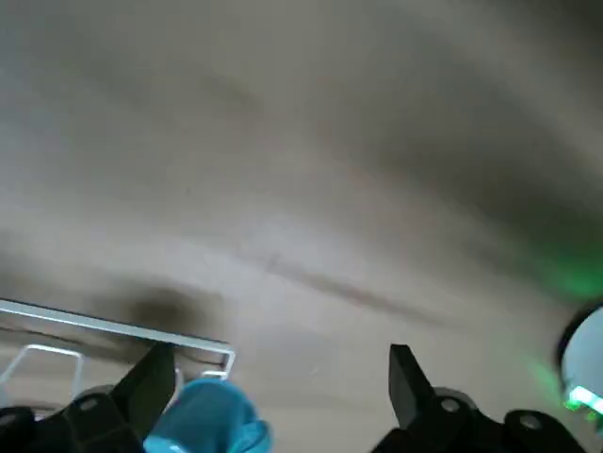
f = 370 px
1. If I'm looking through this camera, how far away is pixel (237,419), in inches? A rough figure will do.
Roughly 10 inches.
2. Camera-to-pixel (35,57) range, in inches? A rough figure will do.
It's about 11 inches away.
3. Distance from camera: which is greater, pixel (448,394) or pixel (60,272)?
The farther one is pixel (60,272).
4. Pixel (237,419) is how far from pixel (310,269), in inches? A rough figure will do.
Estimated: 7 inches.
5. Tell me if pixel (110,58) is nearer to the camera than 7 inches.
no
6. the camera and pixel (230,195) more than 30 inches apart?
no
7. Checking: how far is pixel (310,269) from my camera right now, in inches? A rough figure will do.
15 inches or so.
